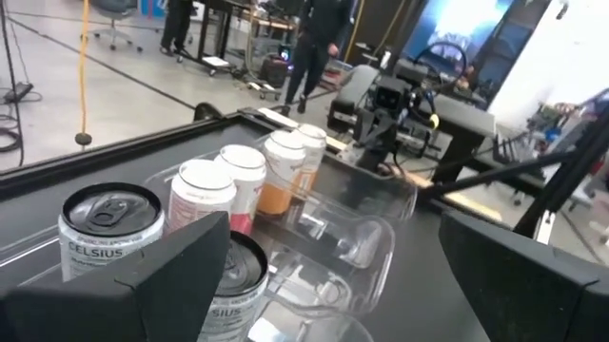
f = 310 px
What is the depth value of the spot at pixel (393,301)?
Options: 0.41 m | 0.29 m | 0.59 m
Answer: 0.41 m
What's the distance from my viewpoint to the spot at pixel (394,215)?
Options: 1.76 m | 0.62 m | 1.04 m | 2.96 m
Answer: 0.62 m
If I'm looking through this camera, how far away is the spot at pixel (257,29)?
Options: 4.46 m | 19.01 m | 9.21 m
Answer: 4.46 m
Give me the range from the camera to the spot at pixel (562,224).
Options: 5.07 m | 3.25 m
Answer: 3.25 m
